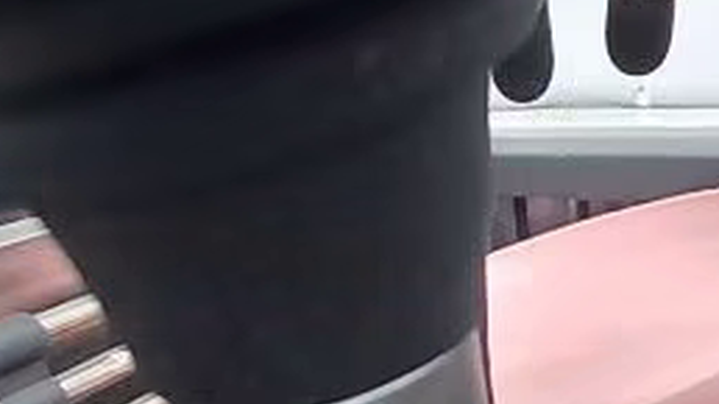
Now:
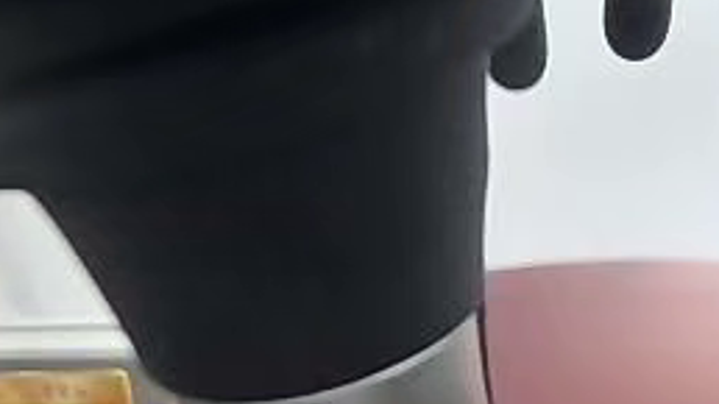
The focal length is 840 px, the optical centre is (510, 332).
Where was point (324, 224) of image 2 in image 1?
on the gripper
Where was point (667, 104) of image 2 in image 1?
out of view
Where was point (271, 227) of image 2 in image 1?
on the gripper
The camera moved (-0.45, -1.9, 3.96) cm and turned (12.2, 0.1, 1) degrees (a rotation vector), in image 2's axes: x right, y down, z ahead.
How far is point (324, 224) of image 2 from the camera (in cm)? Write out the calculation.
Match in image 1: it moves with the camera, so can't triangulate
Depth by eye ≈ 5.7 cm
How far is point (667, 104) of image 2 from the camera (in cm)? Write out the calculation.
Match in image 1: out of view, so can't triangulate
Depth by eye ≈ 45.4 cm
